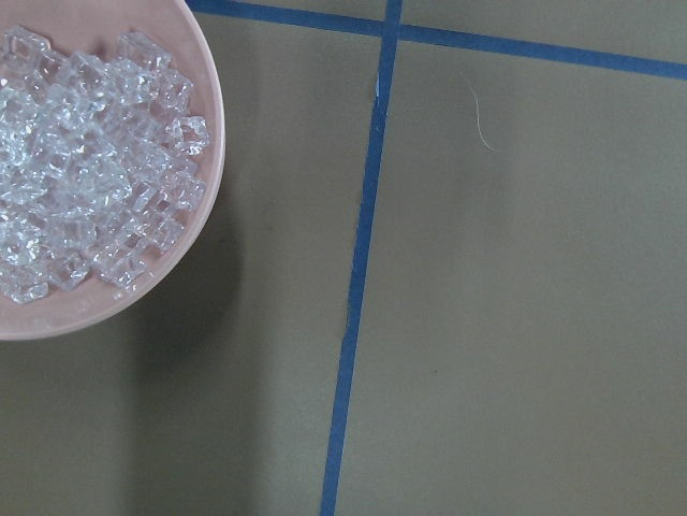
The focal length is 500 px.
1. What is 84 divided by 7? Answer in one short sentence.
84 divided by 7 is 12.
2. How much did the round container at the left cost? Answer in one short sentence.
I can't tell what it cost from the photo.
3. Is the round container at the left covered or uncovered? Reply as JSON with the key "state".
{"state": "uncovered"}
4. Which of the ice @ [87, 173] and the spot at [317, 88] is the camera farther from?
The spot at [317, 88].
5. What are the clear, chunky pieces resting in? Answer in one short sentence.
The clear pieces are in a round pink bowl.
